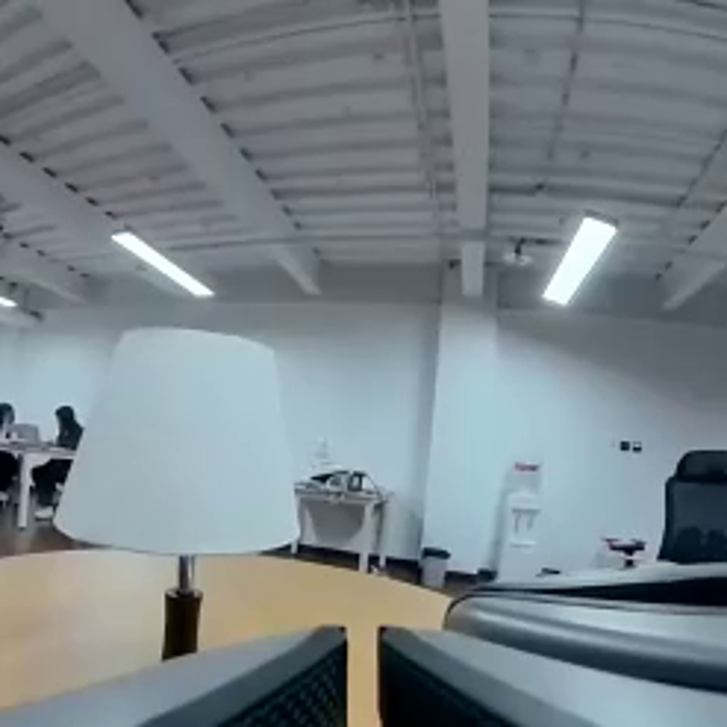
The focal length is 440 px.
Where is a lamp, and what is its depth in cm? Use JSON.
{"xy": [183, 460], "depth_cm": 31.0}
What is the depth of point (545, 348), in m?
4.067
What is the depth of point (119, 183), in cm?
323.4
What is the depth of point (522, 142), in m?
2.445
